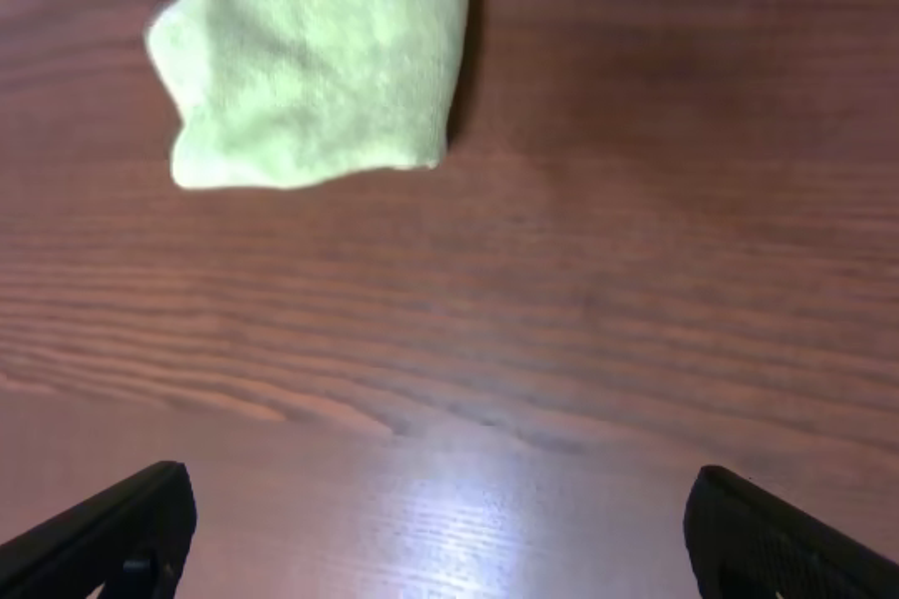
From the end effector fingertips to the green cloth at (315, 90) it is 9 in.
